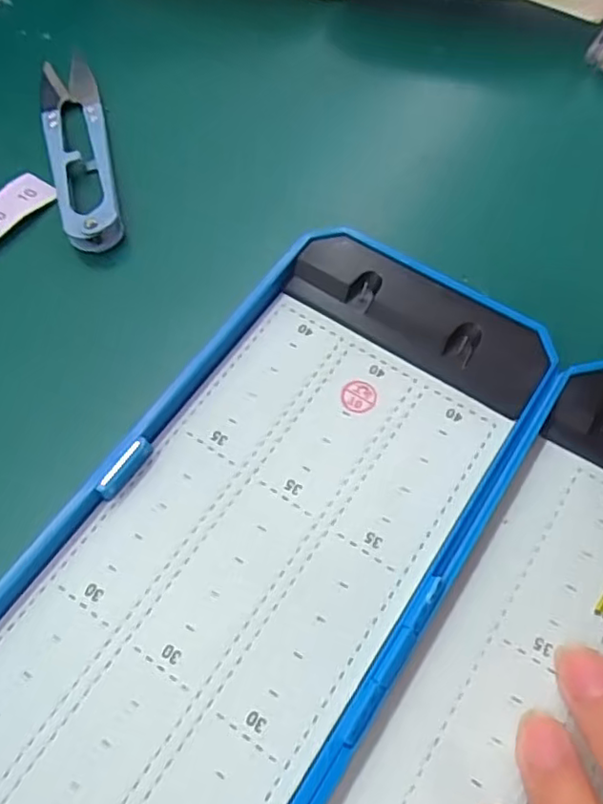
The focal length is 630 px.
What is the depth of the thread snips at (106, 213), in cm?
23.4
